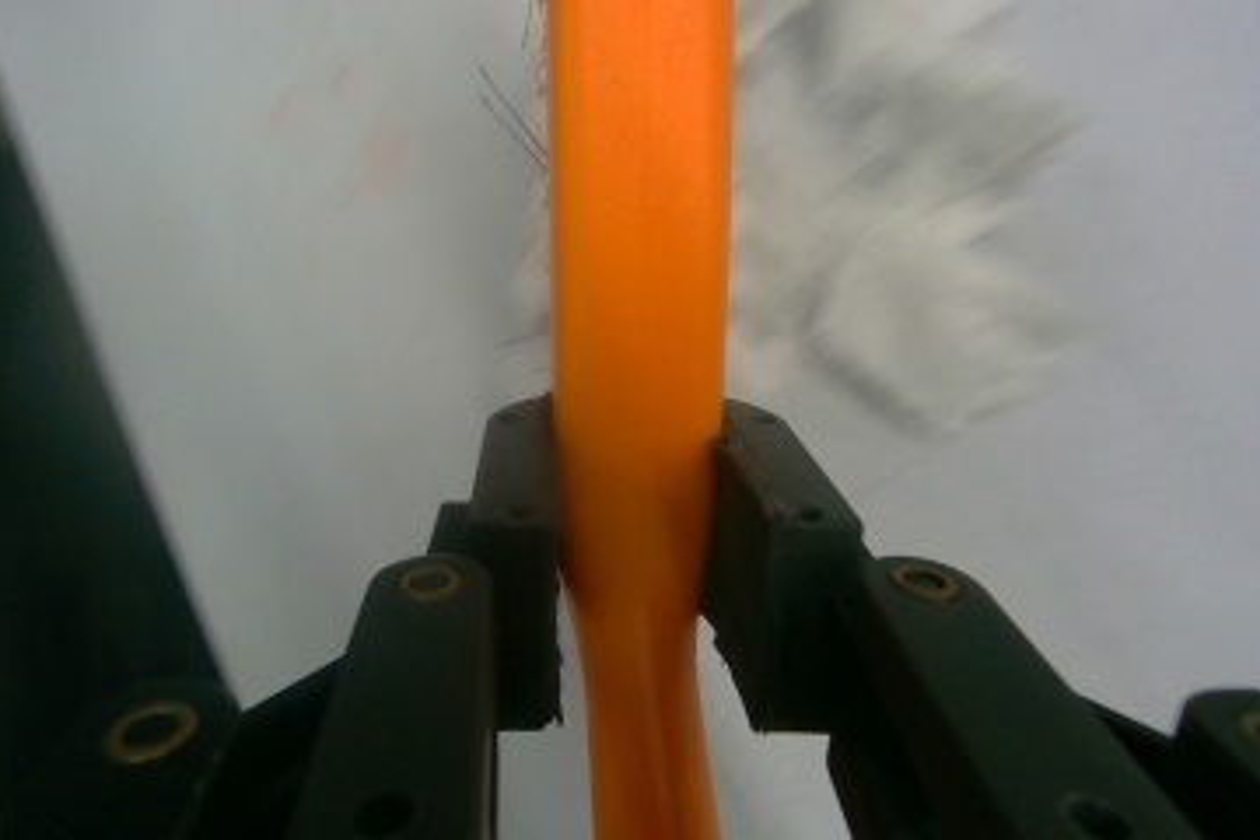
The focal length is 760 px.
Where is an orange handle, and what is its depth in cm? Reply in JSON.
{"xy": [638, 50], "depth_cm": 8.4}
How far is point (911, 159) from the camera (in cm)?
19.7
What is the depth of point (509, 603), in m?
0.077
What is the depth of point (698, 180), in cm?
8.7
